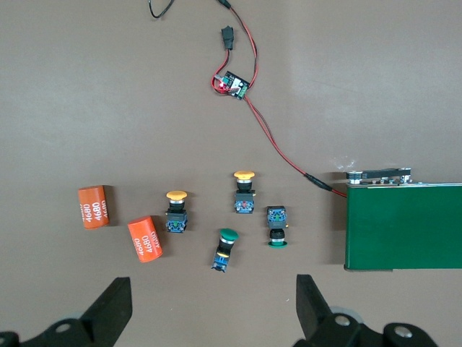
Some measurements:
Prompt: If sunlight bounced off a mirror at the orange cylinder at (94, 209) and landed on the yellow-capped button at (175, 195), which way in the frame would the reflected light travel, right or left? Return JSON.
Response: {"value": "right"}

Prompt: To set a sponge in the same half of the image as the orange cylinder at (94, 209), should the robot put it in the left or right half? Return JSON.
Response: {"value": "left"}

